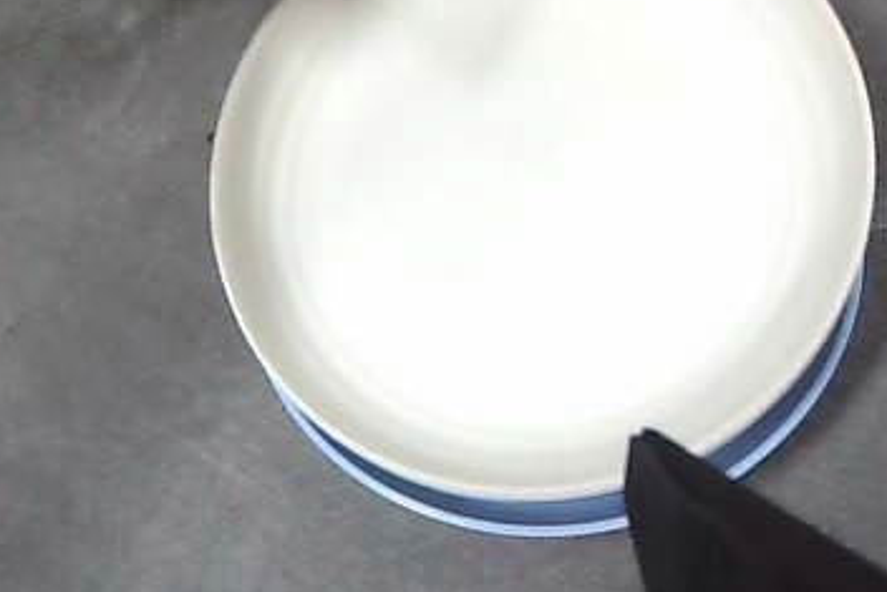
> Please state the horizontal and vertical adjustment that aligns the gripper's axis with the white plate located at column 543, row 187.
0.079 metres right and 0.061 metres down.
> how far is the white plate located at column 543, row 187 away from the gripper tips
Around 0.267 metres.
